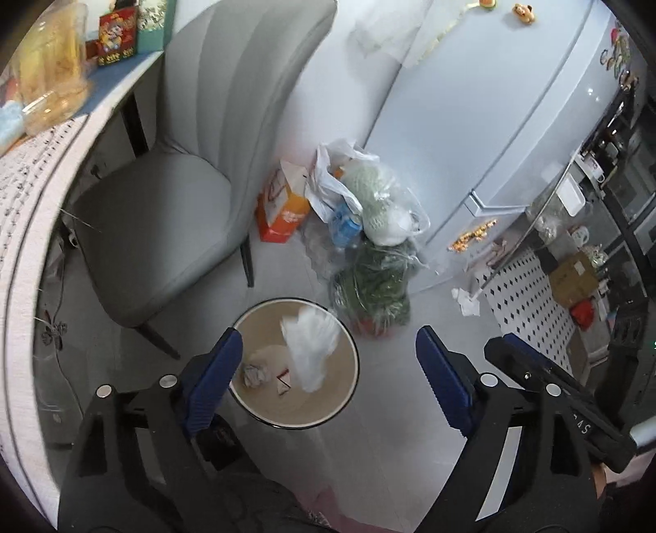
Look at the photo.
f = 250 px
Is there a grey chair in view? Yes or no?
Yes
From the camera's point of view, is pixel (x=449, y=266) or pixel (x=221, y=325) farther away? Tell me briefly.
Of pixel (x=221, y=325) and pixel (x=449, y=266), the one with the larger depth is pixel (x=449, y=266).
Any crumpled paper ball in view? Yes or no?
Yes
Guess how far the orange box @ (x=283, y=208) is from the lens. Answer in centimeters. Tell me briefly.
From where the picture was taken, the orange box @ (x=283, y=208) is about 85.4 cm away.
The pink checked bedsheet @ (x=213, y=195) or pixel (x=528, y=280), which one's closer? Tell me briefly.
I don't see the pink checked bedsheet anywhere in the frame.
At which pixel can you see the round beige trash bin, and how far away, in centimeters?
(x=349, y=353), 45.6 cm
